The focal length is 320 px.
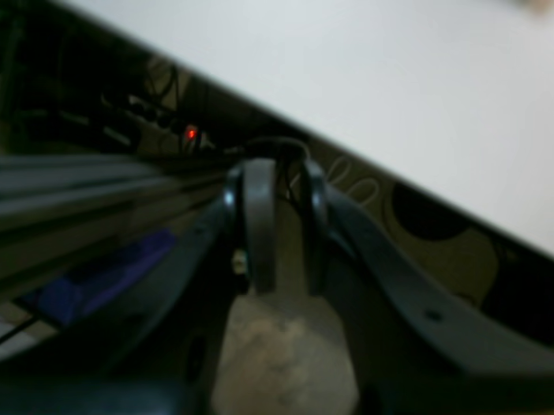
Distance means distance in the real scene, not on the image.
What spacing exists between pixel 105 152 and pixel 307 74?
0.994 m

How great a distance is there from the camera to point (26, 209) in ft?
0.550

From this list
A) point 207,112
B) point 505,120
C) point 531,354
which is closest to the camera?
point 531,354

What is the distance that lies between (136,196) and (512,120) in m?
0.243

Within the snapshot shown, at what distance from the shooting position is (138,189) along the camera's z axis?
254mm

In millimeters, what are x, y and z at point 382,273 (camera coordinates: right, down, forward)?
(23, 14, 67)

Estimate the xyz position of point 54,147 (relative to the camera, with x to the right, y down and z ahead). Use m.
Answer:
(-0.712, -0.194, 1.030)

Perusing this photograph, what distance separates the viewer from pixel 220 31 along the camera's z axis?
13.0 cm

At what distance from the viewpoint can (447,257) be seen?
2.645ft

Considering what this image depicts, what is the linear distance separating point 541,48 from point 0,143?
1.397 metres

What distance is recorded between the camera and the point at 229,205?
0.306 feet

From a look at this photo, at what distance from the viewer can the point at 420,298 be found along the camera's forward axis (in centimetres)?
5.9

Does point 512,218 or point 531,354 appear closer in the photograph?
point 531,354

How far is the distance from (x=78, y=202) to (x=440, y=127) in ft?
0.666

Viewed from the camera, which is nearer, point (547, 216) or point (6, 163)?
point (547, 216)

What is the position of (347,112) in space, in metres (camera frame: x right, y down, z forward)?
(0.028, -0.038, 0.126)

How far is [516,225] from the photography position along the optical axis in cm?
12.3

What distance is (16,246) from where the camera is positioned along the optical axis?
171 millimetres

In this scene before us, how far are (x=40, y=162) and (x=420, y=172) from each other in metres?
0.234

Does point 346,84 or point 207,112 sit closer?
point 346,84

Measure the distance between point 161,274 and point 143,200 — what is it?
21.2 cm

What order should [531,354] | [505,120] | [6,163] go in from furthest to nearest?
[6,163] → [505,120] → [531,354]

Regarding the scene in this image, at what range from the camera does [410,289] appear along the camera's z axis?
0.062 metres
